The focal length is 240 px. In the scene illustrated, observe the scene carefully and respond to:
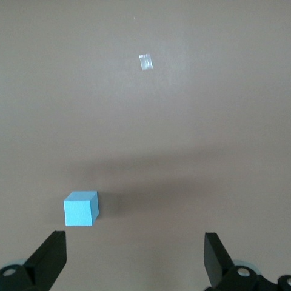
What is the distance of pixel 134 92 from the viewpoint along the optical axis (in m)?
0.52

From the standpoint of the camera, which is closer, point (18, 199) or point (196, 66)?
point (196, 66)

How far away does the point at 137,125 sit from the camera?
539 mm

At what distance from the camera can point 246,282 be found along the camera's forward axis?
3.76 inches

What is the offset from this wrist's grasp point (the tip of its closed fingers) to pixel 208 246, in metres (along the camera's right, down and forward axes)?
(0.043, -0.005, -0.029)

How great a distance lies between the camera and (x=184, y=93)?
0.52 metres

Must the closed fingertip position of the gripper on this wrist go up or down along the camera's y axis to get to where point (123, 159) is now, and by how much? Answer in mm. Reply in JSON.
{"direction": "up", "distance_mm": 30}

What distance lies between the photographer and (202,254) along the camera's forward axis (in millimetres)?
598

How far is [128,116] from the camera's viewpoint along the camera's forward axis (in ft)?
1.76

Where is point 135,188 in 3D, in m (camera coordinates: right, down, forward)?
(-0.024, 0.105, 0.570)

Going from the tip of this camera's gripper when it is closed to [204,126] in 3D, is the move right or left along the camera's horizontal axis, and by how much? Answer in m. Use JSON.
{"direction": "right", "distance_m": 0.140}

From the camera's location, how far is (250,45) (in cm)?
49.8

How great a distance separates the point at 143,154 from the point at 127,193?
0.10 metres

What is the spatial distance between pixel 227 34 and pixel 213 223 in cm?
44.0

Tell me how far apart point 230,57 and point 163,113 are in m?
0.19

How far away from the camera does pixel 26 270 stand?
0.365 ft

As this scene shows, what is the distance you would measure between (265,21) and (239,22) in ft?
0.18

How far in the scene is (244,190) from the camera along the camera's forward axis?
563 millimetres

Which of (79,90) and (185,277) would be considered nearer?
(79,90)

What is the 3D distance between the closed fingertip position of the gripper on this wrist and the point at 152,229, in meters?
0.45

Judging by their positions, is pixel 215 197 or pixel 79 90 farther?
pixel 215 197

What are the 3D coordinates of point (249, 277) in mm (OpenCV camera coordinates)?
(45, 57, 98)

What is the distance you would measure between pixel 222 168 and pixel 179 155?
0.354 ft

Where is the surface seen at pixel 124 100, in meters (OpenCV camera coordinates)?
(-0.048, -0.101, 0.529)

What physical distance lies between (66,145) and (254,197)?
0.47 m
